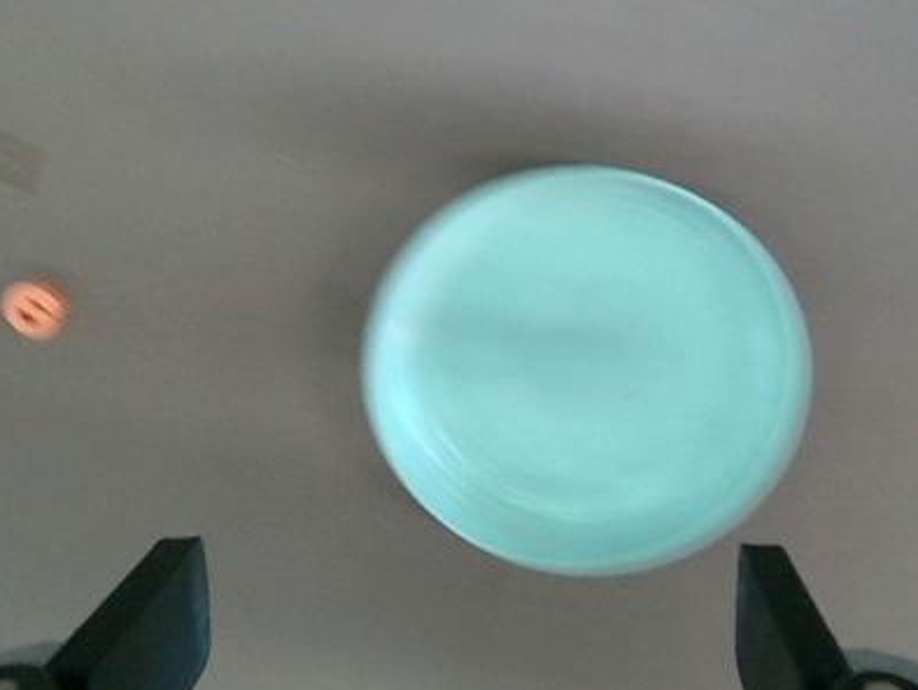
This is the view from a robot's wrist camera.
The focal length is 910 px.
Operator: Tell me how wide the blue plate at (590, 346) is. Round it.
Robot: Looks like 20 cm.
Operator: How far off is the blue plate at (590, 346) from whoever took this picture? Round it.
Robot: Approximately 42 cm.
